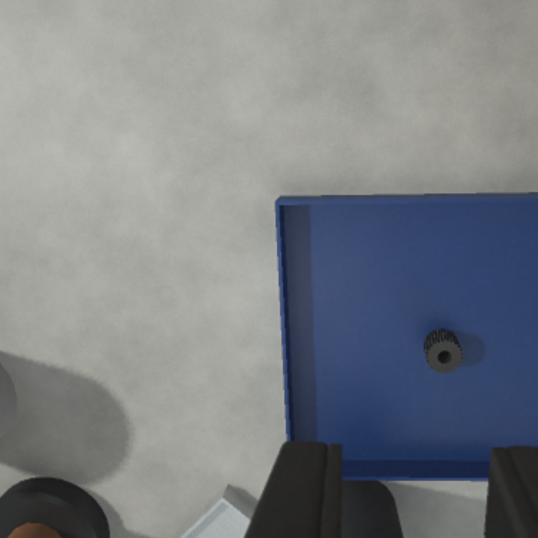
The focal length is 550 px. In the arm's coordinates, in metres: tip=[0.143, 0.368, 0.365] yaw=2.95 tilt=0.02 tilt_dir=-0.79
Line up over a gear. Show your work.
Gear: pixel (440, 343)
Spot straight below the gripper: (379, 209)
Error right in the image: about 0.040 m
Error up in the image: about -0.082 m
Image right, in the arm's axes = (cos(yaw), sin(yaw)) = (cos(2.95), sin(2.95)) = (-0.982, 0.190)
Image up, in the arm's axes = (-sin(yaw), cos(yaw)) = (-0.190, -0.982)
Move = error right * image right + error up * image up = 0.040 * (-0.982, 0.190) + (-0.082) * (-0.190, -0.982) = (-0.024, 0.088) m
New position = tip + move = (0.143, 0.368) + (-0.024, 0.088) = (0.119, 0.456) m
Distance to move = sqrt((-0.024)^2 + 0.088^2) = 0.091 m
Lined up before moving (within 0.02 m)? 0.091 >= 0.02, so no
